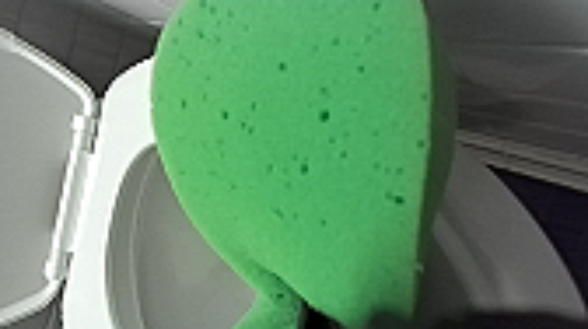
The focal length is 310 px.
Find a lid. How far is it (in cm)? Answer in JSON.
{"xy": [47, 106], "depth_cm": 35.1}
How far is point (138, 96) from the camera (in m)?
0.327
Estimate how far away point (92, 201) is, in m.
0.361
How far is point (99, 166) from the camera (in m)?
0.359
